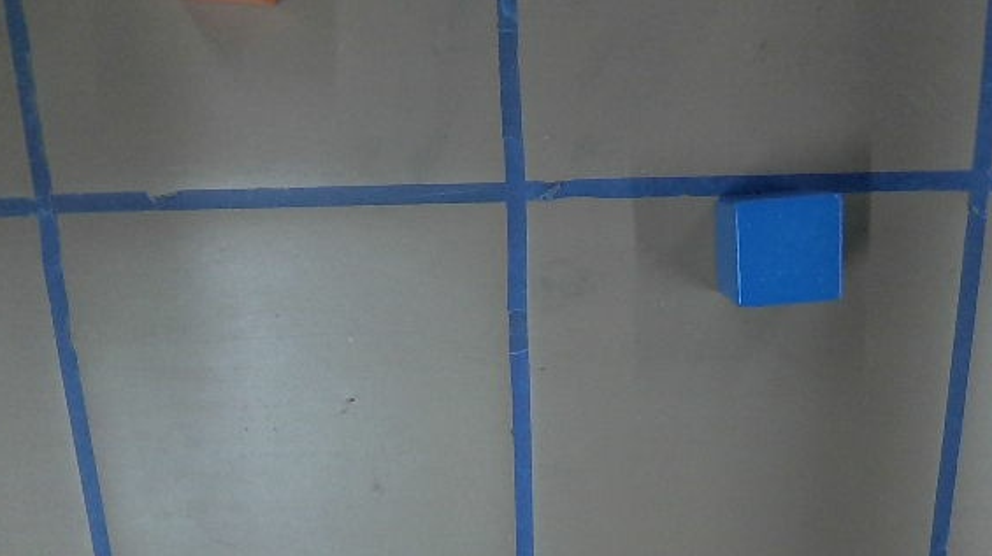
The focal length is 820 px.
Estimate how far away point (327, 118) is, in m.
0.411
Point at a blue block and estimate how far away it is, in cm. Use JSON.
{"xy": [778, 242], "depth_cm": 37.5}
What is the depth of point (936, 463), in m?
0.456
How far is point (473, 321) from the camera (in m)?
0.438
